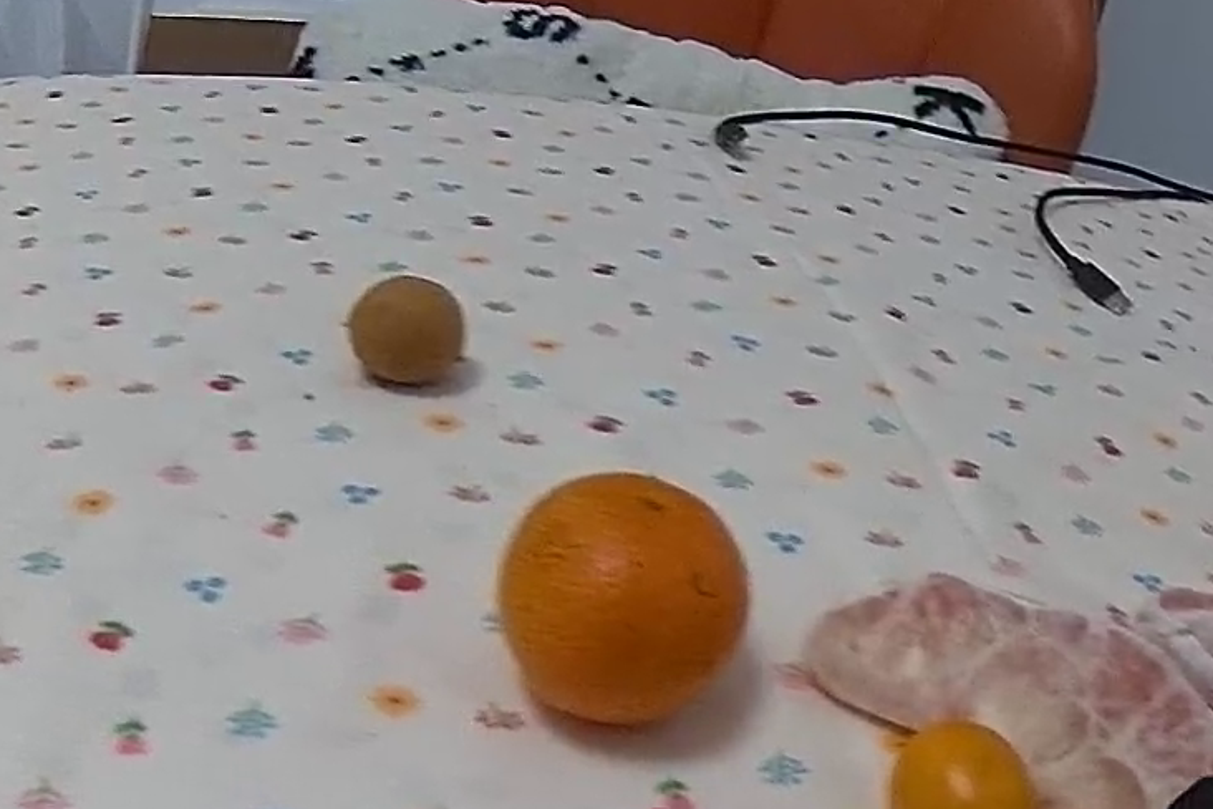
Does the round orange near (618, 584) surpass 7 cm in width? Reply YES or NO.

NO

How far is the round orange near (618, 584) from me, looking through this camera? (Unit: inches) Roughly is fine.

approximately 7 in

